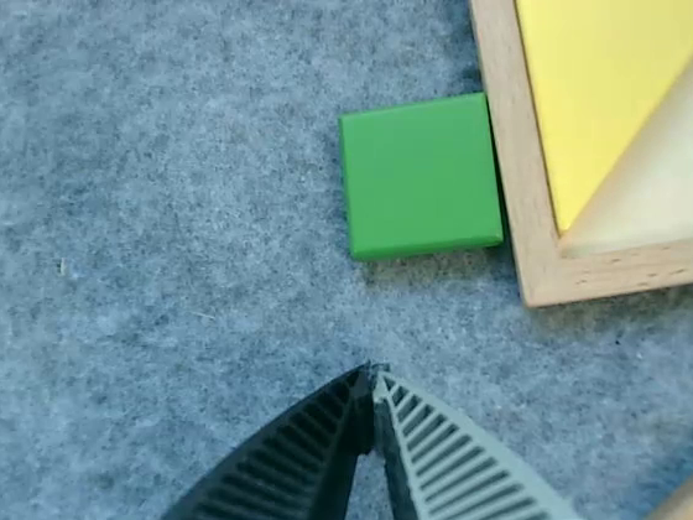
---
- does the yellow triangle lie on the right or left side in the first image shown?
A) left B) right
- B)
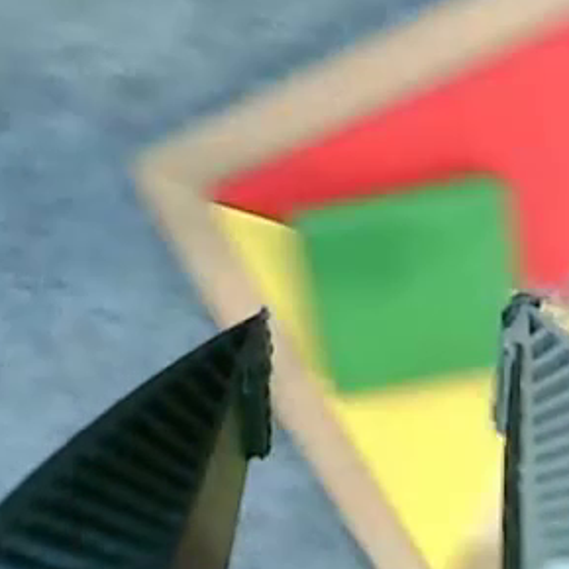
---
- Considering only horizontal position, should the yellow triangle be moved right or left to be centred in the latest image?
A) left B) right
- A)
